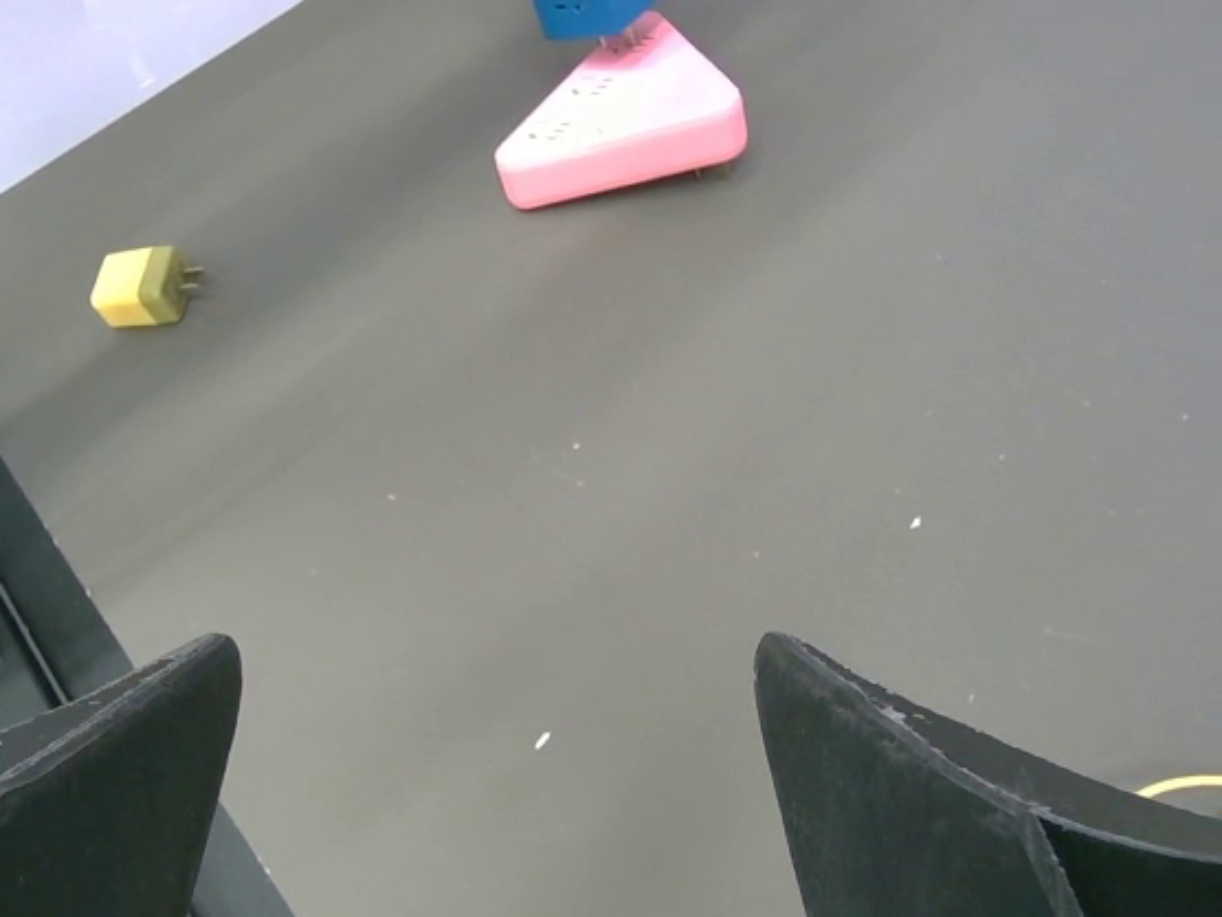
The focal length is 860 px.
With the yellow charger block at <146, 284> as the goal, is the required motion of the pink socket block at <647, 111> to the left or to the right in the image?
A. left B. right
-> A
Is the yellow charger block at <146, 284> under 3.1 inches across?
A. Yes B. No
-> A
In this photo, would you say the yellow charger block at <146, 284> is down or up from the pink socket block at <647, 111>?
A. up B. down
-> B
